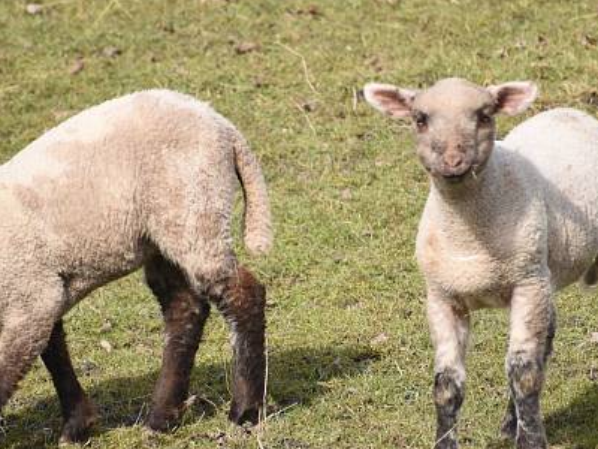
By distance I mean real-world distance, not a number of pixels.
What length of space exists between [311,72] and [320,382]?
11066 mm

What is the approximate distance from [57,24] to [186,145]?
1508 centimetres

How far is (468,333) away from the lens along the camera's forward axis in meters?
17.7

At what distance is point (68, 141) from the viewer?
2028 centimetres

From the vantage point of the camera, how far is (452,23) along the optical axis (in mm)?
33224

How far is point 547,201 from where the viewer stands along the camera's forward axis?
57.2 ft

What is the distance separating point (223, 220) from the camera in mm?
20180

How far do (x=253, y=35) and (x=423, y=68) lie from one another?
296 cm

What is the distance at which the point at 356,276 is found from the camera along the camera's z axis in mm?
25540

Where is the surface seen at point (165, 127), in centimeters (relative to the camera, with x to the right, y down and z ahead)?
(-92, -66, 2022)

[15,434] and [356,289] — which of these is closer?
[15,434]

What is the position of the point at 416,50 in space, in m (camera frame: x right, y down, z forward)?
(1.29, -1.92, 32.44)

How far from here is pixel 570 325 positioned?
22799 millimetres

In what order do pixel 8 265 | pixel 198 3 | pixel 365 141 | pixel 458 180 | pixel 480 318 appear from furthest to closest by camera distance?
pixel 198 3
pixel 365 141
pixel 480 318
pixel 8 265
pixel 458 180

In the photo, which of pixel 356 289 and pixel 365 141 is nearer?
pixel 356 289

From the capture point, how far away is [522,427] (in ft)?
56.6

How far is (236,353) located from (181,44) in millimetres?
13646

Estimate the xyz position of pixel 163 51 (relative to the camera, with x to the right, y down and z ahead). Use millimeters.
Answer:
(-1538, -1963, 33540)

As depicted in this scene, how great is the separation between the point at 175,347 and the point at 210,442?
3.53 feet

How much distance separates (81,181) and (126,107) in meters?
0.84

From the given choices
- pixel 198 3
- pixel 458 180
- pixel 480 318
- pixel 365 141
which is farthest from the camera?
pixel 198 3

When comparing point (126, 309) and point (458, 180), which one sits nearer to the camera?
point (458, 180)

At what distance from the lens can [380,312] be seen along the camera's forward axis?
24.2 m
